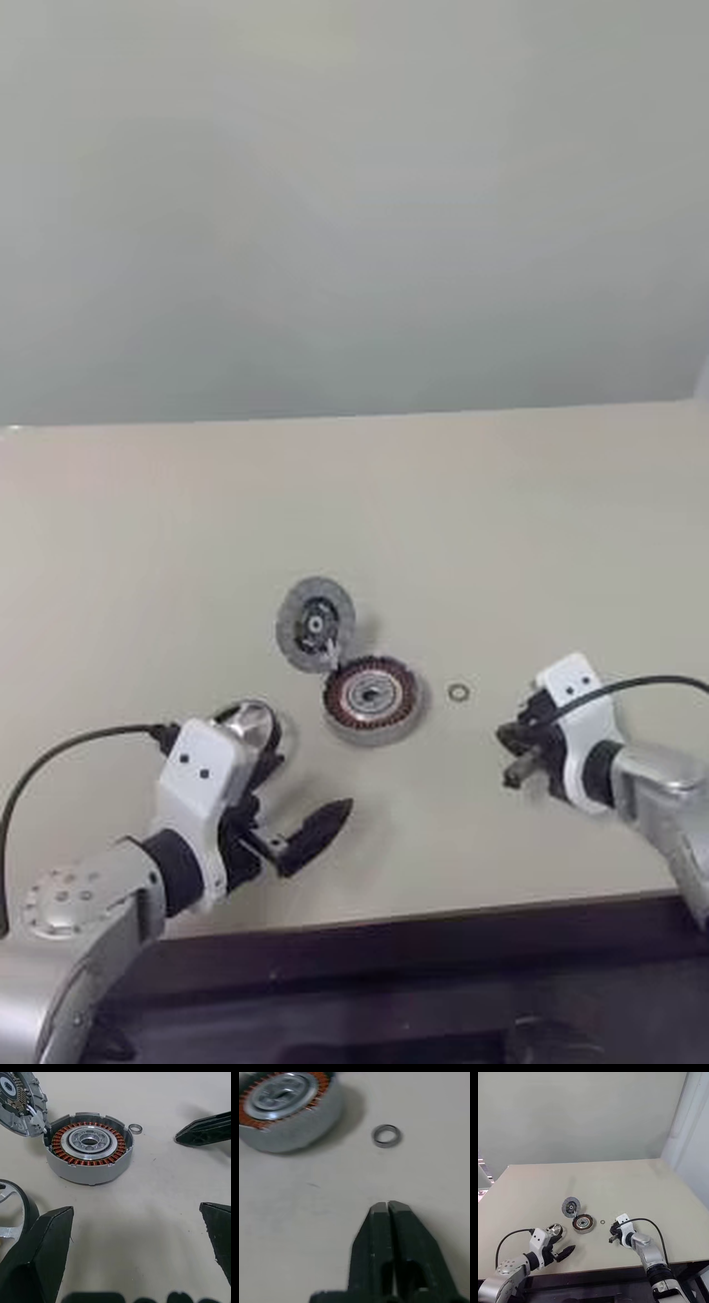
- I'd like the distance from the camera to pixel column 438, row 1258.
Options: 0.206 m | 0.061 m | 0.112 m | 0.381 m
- 0.061 m
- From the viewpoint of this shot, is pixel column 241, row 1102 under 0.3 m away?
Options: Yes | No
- Yes
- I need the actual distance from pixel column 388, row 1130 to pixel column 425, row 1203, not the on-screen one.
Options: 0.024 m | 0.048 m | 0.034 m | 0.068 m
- 0.068 m
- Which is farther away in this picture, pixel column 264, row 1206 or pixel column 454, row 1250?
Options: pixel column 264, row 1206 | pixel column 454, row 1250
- pixel column 264, row 1206
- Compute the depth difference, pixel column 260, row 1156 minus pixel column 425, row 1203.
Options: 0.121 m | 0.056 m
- 0.056 m
